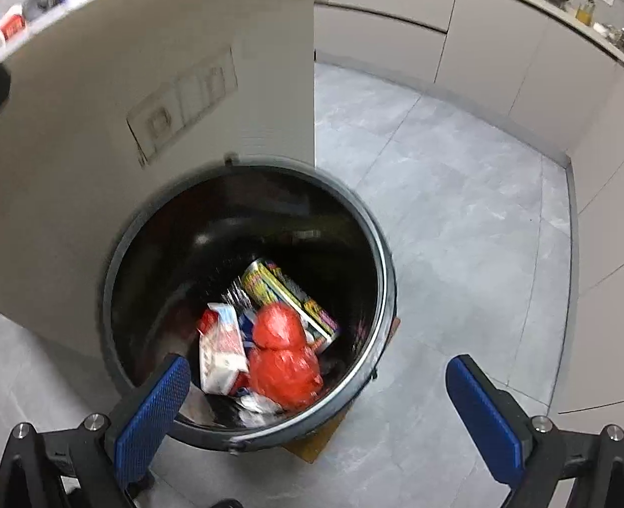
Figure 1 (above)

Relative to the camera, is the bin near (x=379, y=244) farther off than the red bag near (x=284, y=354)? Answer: No
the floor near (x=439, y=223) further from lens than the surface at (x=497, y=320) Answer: Yes
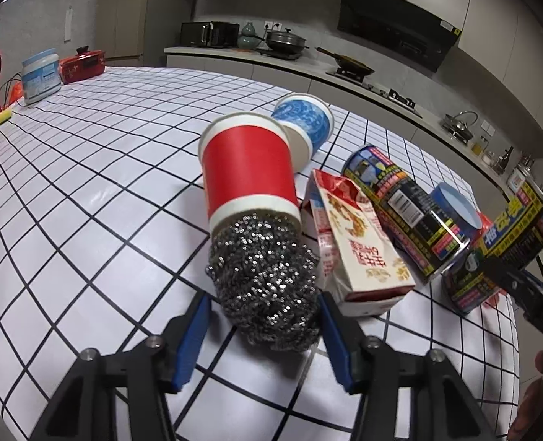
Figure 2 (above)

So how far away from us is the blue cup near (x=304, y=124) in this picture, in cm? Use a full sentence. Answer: The blue cup near (x=304, y=124) lies at roughly 20.1 cm from the camera.
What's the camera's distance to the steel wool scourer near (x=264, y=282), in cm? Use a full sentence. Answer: Looking through the camera, the steel wool scourer near (x=264, y=282) is about 9.6 cm away.
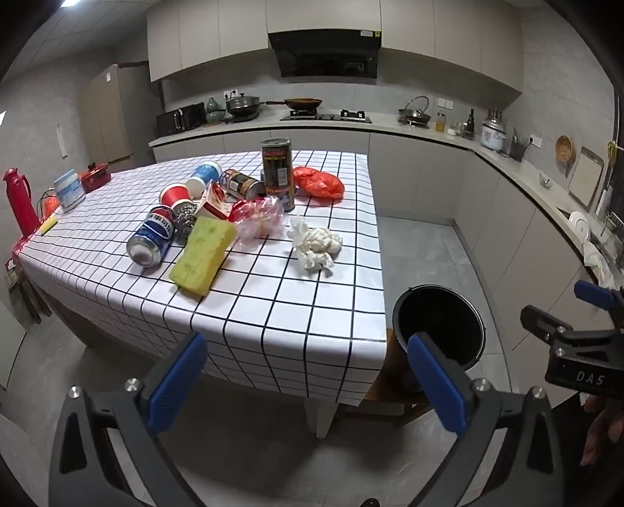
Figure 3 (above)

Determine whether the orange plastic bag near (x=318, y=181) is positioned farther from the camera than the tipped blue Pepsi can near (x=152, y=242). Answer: Yes
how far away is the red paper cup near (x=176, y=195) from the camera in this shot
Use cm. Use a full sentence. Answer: The range from the camera to the red paper cup near (x=176, y=195) is 39.9 cm.
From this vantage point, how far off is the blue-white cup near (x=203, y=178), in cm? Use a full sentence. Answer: Relative to the camera, the blue-white cup near (x=203, y=178) sits at a depth of 48.2 cm.
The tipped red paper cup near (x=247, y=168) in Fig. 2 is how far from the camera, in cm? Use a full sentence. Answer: Relative to the camera, the tipped red paper cup near (x=247, y=168) in Fig. 2 sits at a depth of 12.5 cm.
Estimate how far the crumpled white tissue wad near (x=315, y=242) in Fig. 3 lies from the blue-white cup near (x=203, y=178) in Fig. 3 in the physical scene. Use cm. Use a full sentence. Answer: Going straight from the blue-white cup near (x=203, y=178) in Fig. 3 to the crumpled white tissue wad near (x=315, y=242) in Fig. 3 covers 34.8 cm.
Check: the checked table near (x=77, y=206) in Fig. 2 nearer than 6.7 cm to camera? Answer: No
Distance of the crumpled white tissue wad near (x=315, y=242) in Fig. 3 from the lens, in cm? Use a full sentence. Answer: In camera coordinates, the crumpled white tissue wad near (x=315, y=242) in Fig. 3 has a depth of 30.2 cm.
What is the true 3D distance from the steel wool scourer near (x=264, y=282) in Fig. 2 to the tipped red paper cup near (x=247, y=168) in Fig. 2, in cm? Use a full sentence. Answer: Measured point to point, the steel wool scourer near (x=264, y=282) in Fig. 2 and the tipped red paper cup near (x=247, y=168) in Fig. 2 are 6.3 cm apart.
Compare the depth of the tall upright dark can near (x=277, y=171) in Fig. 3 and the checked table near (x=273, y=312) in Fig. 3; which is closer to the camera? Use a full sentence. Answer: For the tall upright dark can near (x=277, y=171) in Fig. 3 versus the checked table near (x=273, y=312) in Fig. 3, closer to the camera is the checked table.
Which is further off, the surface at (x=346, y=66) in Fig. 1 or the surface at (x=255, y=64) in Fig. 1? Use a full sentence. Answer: Out of the surface at (x=346, y=66) in Fig. 1 and the surface at (x=255, y=64) in Fig. 1, the one further from the camera is the surface at (x=346, y=66) in Fig. 1.
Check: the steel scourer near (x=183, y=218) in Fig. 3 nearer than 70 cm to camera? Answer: Yes
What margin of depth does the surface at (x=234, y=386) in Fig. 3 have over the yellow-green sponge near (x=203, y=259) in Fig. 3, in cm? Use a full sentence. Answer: Taking the yellow-green sponge near (x=203, y=259) in Fig. 3 as the reference, the surface at (x=234, y=386) in Fig. 3 is farther away by 71.6 cm.
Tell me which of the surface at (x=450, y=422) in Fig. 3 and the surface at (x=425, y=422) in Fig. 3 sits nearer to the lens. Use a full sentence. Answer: Looking at the surface at (x=450, y=422) in Fig. 3 and the surface at (x=425, y=422) in Fig. 3, the camera sits closer to the surface at (x=450, y=422) in Fig. 3.
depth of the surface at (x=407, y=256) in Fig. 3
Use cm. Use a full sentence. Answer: Seen from the camera, the surface at (x=407, y=256) in Fig. 3 lies at a depth of 163.4 cm.
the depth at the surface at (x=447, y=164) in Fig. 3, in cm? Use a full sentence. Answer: The estimated depth of the surface at (x=447, y=164) in Fig. 3 from the camera is 153.9 cm.
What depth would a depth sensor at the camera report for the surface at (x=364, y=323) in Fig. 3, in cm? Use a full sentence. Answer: In camera coordinates, the surface at (x=364, y=323) in Fig. 3 has a depth of 24.7 cm.
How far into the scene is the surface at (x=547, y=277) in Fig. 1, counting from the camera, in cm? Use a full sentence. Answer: The camera's distance to the surface at (x=547, y=277) in Fig. 1 comes out to 93.3 cm.
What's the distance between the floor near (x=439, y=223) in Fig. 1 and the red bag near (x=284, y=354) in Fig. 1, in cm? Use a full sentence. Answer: A straight line from the floor near (x=439, y=223) in Fig. 1 to the red bag near (x=284, y=354) in Fig. 1 would be 91.9 cm long.
